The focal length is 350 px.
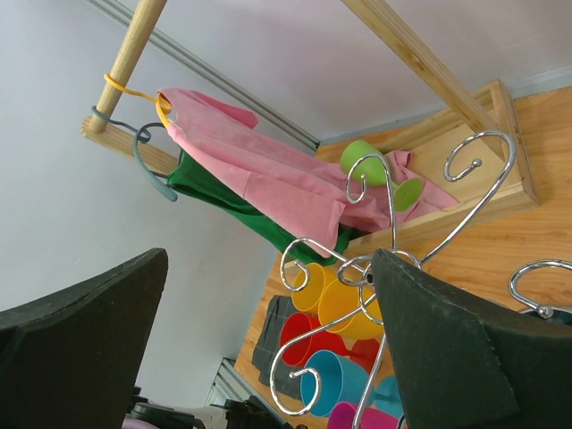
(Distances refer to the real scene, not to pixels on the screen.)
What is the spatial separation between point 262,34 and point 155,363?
2.838ft

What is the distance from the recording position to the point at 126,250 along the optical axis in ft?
2.902

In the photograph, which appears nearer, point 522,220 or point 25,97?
point 522,220

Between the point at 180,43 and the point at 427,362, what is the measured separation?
3.319 feet

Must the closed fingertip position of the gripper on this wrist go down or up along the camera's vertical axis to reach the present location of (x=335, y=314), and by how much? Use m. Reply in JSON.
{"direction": "down", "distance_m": 0.140}

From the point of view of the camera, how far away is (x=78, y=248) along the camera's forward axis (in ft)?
2.719

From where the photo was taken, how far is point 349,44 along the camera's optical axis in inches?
27.24

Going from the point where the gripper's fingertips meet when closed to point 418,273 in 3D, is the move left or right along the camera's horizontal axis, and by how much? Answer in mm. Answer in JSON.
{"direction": "right", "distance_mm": 50}

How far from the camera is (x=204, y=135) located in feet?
1.853

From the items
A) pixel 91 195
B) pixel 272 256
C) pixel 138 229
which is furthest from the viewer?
pixel 272 256

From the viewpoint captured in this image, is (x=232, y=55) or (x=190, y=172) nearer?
(x=190, y=172)

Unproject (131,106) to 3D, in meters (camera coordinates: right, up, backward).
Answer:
(-0.390, 0.271, -0.887)

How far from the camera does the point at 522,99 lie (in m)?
0.600

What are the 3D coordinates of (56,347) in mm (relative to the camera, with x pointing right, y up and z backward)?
(-51, -30, -77)

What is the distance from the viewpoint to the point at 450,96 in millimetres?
476

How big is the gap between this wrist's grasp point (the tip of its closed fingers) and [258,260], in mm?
945

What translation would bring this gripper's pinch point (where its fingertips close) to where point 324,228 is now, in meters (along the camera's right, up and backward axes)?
(0.075, -0.007, -0.429)

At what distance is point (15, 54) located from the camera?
76.3cm

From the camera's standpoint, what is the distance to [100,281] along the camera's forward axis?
0.104 meters

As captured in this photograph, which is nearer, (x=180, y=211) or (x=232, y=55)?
(x=232, y=55)

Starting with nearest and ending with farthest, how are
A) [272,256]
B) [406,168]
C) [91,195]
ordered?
[406,168] → [91,195] → [272,256]

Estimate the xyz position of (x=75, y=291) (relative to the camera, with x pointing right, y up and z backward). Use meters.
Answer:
(-0.057, -0.022, -0.094)

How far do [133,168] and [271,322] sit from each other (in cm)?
52.7

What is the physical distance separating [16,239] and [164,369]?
19.21 inches

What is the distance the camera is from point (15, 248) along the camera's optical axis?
765 mm

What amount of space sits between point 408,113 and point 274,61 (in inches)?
13.68

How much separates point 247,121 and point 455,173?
48.1 cm
